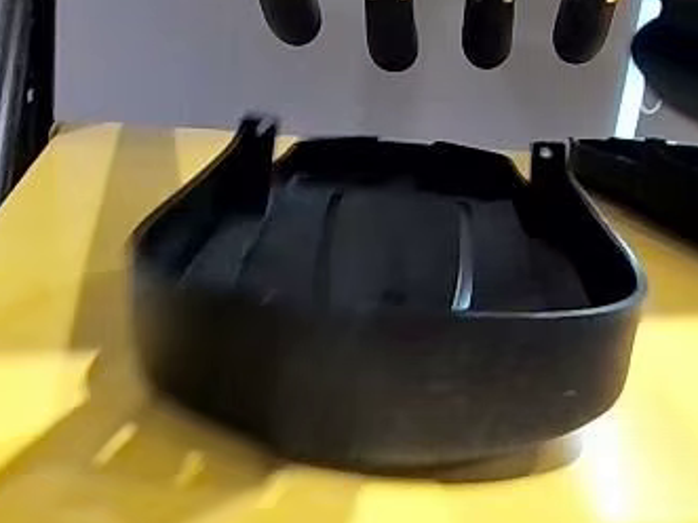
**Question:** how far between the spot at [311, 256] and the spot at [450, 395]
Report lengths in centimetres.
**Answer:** Around 10.3 cm.

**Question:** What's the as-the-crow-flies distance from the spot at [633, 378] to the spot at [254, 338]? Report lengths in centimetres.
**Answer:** Around 12.8 cm, point to point.

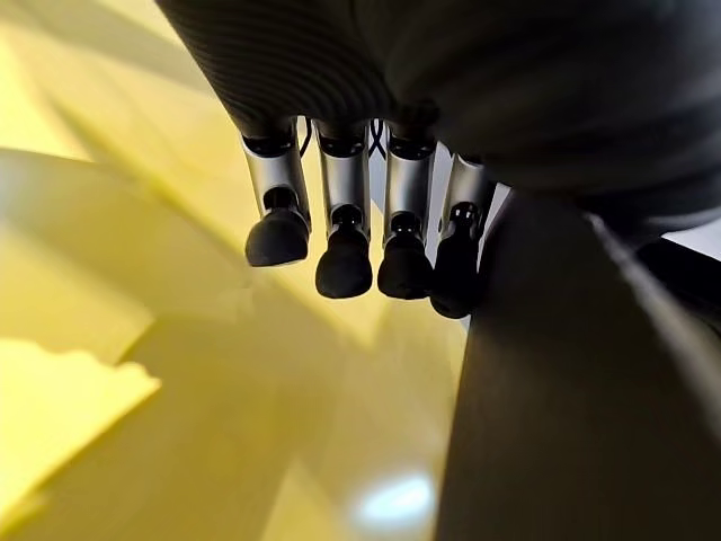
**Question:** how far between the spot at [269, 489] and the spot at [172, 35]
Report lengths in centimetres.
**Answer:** Around 25.3 cm.

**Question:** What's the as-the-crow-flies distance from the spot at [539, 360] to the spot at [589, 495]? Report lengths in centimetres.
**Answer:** Around 2.4 cm, point to point.

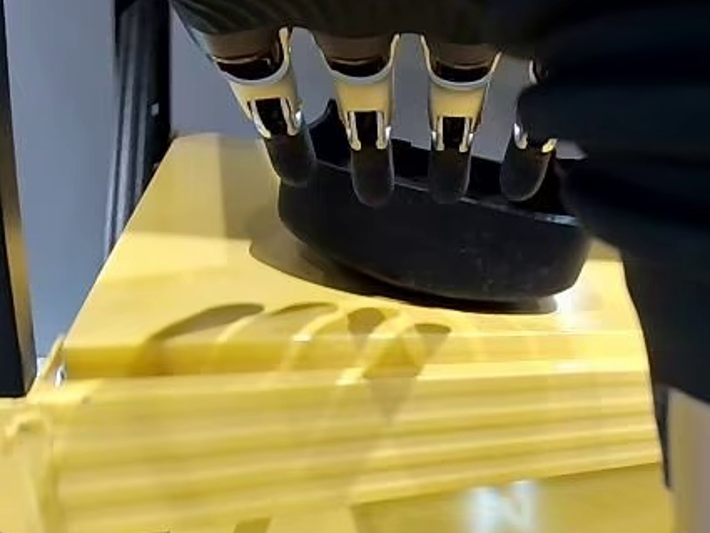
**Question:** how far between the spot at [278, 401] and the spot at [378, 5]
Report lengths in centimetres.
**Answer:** Around 9.8 cm.

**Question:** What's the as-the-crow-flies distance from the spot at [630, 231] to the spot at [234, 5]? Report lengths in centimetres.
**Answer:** Around 7.4 cm, point to point.

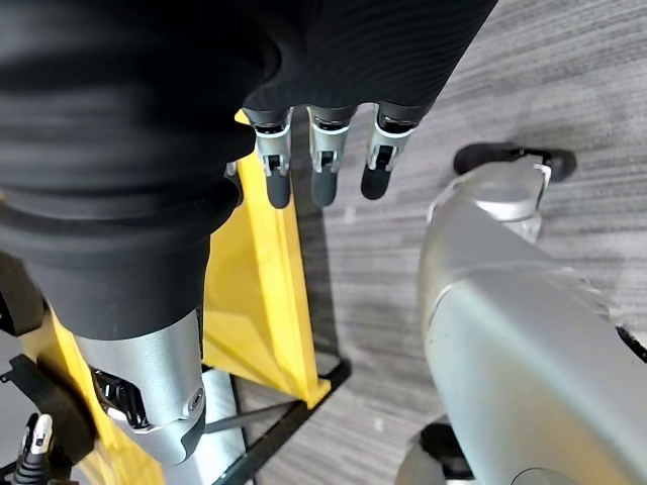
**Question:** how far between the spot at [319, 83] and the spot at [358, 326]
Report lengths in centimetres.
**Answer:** Around 70.5 cm.

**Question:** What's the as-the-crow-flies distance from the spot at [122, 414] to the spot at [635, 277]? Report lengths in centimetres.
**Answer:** Around 66.1 cm, point to point.

